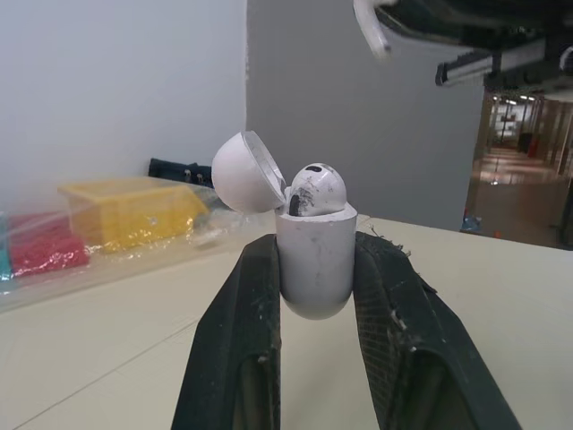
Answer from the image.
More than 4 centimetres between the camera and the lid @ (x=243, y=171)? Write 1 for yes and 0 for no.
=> 1
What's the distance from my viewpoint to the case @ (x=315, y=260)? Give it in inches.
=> Measured from the camera, the case @ (x=315, y=260) is 3.2 inches away.
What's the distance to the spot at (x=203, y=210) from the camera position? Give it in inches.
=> The spot at (x=203, y=210) appears at a camera distance of 22.1 inches.
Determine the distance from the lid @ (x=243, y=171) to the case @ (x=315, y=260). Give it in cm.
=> Going straight from the lid @ (x=243, y=171) to the case @ (x=315, y=260) covers 2.6 centimetres.
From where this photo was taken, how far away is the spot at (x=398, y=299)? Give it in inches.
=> The camera is separated from the spot at (x=398, y=299) by 2.6 inches.
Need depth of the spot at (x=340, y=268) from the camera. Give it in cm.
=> From the viewpoint of this photo, the spot at (x=340, y=268) is 8.3 centimetres away.
